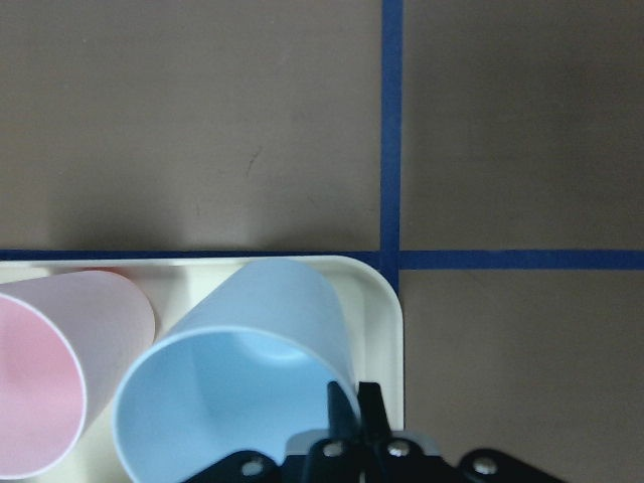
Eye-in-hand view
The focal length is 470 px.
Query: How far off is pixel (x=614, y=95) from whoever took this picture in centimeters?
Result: Around 21.8 centimeters
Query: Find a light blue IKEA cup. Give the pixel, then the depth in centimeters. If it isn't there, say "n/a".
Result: (x=232, y=393), 19.9 centimeters
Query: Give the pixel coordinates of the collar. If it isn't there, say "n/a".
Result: n/a
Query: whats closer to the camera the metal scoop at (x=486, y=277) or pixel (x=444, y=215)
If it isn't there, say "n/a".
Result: n/a
